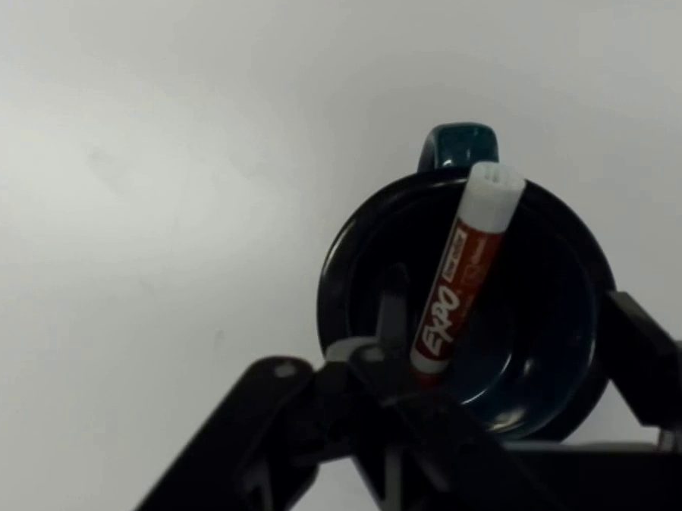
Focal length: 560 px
<question>How far is point (296, 177) from where the picture was taken in m?</question>
<answer>0.290</answer>
<question>Which object has the greater depth, the marker located at (456, 276) or point (180, 286)?</question>
<answer>point (180, 286)</answer>
<question>Estimate how far from the lens point (73, 388) is. Give it in m.</question>
<answer>0.270</answer>
<question>Say whether point (532, 416) is located less than 0.08 metres from the camera that shot this. Return a boolean.</question>
<answer>false</answer>
<question>Please give distance of the marker located at (456, 276) from point (91, 298). Give it in m.</question>
<answer>0.178</answer>
<question>distance camera point (639, 440)
Give it in m.</question>
<answer>0.262</answer>
<question>I want to know how far point (211, 279) is from the camera. Give it in m.</question>
<answer>0.279</answer>
<question>What's the distance to point (91, 298) from the camera position in m?</question>
<answer>0.278</answer>
